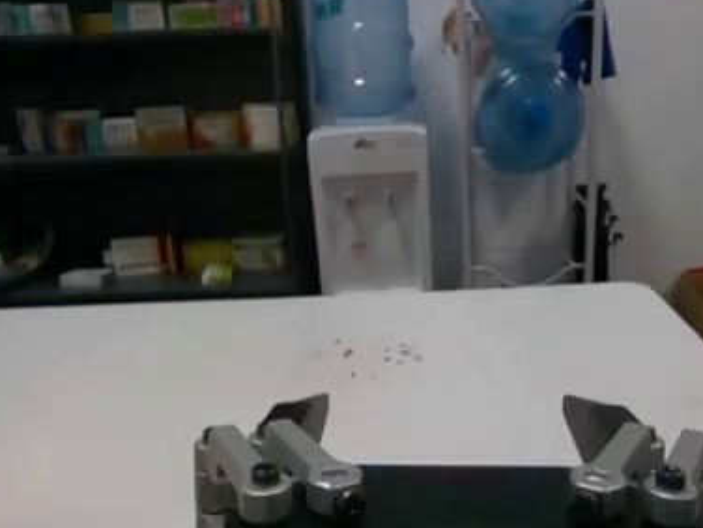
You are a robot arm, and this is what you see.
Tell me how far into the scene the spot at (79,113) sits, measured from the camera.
Close to 1.94 metres.
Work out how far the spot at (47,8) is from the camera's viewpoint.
Approximately 1.72 metres.
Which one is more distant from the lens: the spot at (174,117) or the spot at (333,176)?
It's the spot at (174,117).
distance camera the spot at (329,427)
The camera is 0.48 metres from the spot at (329,427).
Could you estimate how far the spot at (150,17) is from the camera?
Around 1.73 metres.
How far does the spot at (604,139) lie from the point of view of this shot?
The spot at (604,139) sits about 1.83 metres away.
